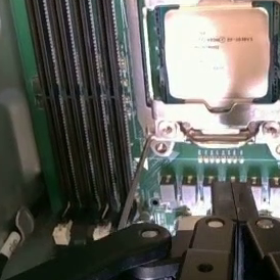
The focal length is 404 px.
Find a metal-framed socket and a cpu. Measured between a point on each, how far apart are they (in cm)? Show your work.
Metal-framed socket: at (139, 37), depth ≈ 17.5 cm
Cpu: at (219, 51), depth ≈ 16.7 cm
Offset across the image ≈ 3.5 cm
Depth offset = 17.5 - 16.7 = 0.8 cm
Total distance = sqrt(offset across the image^2 + depth offset^2) = sqrt(3.5^2 + 0.8^2) = 3.6 cm
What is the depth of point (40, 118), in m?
0.196
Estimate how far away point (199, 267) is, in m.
0.086
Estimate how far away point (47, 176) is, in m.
0.208
